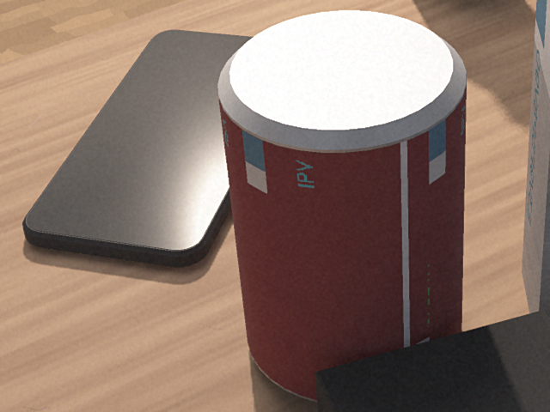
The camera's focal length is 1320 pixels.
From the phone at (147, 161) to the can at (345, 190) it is 17.8 cm.
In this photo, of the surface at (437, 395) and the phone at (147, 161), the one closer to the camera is the surface at (437, 395).
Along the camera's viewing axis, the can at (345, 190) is 37.2 cm out.
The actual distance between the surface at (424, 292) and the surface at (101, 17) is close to 199.0 cm.
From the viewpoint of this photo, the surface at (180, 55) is 59.9 cm away.
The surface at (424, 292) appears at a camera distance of 40.5 cm.
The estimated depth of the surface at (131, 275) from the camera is 49.2 cm.
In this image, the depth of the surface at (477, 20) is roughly 62.0 cm.
